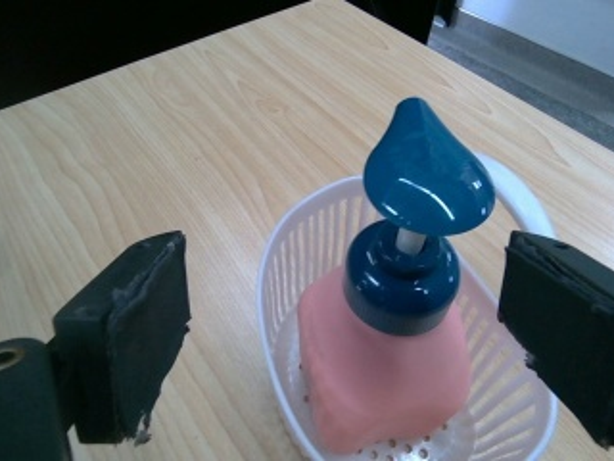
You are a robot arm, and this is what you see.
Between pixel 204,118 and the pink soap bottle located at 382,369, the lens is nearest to the pink soap bottle located at 382,369.
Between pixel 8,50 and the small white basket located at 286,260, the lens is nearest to the small white basket located at 286,260.
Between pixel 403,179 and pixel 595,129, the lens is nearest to pixel 403,179.
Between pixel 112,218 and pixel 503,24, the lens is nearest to pixel 112,218.
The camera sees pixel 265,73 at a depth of 44 centimetres.
